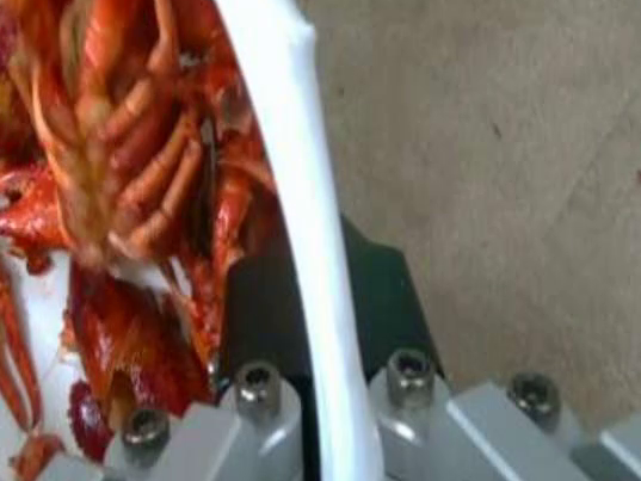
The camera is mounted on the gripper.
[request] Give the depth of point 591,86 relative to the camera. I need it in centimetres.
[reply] Estimated at 68.5 centimetres.
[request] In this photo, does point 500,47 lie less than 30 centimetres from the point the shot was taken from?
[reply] No.
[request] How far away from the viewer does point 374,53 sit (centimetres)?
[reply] Somewhere near 73.5 centimetres.
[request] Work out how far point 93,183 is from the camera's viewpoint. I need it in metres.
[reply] I'd say 0.154 metres.
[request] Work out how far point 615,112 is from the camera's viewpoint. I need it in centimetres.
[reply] Roughly 68.4 centimetres from the viewpoint.
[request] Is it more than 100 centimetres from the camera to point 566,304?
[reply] No.
